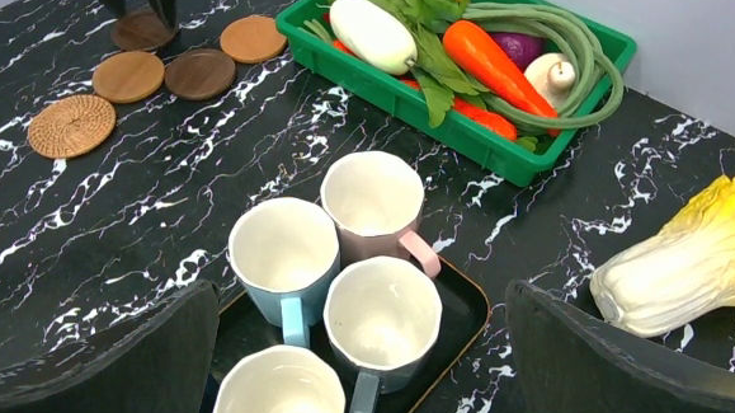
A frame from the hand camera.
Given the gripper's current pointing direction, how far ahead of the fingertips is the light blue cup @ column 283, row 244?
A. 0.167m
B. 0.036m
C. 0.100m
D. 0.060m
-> A
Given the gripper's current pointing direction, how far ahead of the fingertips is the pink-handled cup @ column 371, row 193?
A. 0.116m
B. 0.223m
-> B
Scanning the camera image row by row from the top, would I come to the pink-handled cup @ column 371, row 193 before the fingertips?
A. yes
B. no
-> A
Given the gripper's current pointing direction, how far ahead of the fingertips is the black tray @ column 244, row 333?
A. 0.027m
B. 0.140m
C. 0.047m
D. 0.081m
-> B
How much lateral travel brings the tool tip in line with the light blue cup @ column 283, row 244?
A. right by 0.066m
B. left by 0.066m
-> B
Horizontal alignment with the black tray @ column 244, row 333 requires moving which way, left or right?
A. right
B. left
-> B
